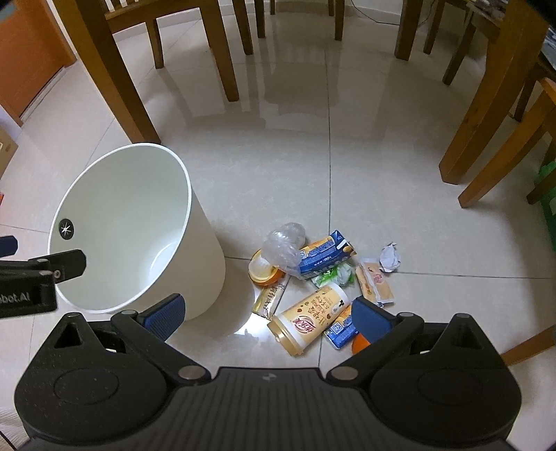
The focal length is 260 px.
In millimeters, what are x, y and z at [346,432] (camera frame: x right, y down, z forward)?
(12, 37, 37)

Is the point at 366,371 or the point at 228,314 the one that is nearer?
the point at 366,371

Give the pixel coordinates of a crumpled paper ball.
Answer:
[390,256]

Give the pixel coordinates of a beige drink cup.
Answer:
[309,317]

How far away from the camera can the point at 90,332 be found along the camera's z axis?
0.06 meters

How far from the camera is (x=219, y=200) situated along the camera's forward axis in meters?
0.59

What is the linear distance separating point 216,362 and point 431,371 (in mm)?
472

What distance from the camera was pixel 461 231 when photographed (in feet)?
1.53

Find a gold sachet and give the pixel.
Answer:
(269, 298)

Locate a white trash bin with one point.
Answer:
(209,243)

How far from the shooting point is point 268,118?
0.68 meters

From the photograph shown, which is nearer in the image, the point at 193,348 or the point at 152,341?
the point at 152,341

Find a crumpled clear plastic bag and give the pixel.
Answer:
(283, 248)

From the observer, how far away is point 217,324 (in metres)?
0.48

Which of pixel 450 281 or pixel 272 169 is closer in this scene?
pixel 450 281

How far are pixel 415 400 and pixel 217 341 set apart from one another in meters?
0.48

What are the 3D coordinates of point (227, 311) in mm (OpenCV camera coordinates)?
(-108, 141, 484)

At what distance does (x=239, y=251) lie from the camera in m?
0.53

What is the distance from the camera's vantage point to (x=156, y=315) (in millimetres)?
94

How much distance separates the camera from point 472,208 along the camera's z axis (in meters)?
0.48

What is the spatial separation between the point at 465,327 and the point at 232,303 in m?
0.46

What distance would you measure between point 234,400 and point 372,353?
0.133 ft
